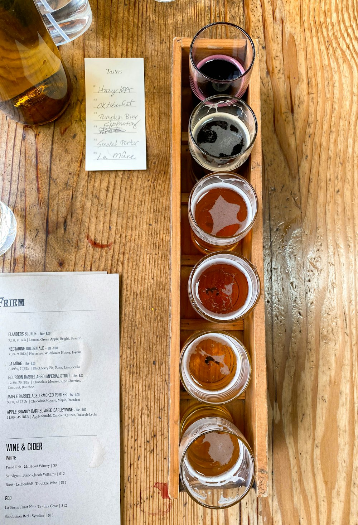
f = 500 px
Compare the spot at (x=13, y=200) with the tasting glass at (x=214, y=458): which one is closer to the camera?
The tasting glass at (x=214, y=458).
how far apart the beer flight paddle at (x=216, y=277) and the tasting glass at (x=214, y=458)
Approx. 17.0 centimeters.
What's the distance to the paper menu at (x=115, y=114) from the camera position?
Approx. 55.0 centimeters.
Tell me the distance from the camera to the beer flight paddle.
Approx. 47.5 centimeters.
